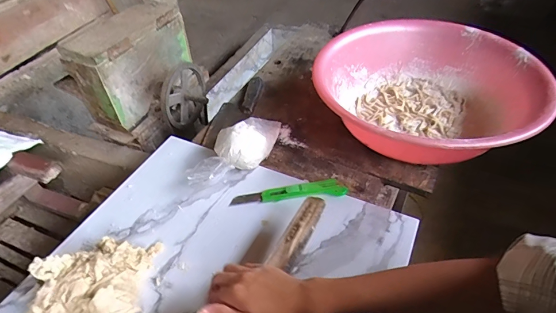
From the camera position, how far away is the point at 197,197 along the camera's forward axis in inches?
23.66

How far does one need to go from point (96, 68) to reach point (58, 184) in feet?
1.692

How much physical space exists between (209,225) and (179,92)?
581 mm

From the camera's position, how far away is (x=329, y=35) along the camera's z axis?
3.272ft

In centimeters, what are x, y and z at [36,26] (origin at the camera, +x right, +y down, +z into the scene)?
(-104.4, -56.3, 150.2)

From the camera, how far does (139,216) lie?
0.586m

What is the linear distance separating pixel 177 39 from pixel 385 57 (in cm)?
64.1

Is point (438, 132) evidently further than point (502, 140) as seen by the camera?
Yes

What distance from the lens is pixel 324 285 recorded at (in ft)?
1.237

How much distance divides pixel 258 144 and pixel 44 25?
4.778 feet

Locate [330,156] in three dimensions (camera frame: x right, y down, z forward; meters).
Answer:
(0.101, 0.001, 0.664)

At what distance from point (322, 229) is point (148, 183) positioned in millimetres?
320

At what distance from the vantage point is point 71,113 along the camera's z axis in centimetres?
168.3

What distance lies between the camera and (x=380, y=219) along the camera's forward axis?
551 millimetres

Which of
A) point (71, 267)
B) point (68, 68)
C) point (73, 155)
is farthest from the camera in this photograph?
point (73, 155)

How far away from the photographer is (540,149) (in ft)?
2.075

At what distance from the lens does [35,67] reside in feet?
4.778

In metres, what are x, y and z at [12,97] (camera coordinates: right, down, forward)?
(-1.048, -0.233, 1.376)

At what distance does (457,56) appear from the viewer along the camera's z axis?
0.739 meters

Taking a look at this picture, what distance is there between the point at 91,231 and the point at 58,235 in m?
0.584

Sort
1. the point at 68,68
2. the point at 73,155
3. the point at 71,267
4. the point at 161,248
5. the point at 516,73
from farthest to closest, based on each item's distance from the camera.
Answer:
the point at 73,155, the point at 68,68, the point at 516,73, the point at 161,248, the point at 71,267

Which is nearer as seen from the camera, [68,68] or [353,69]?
[353,69]

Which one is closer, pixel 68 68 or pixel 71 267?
pixel 71 267
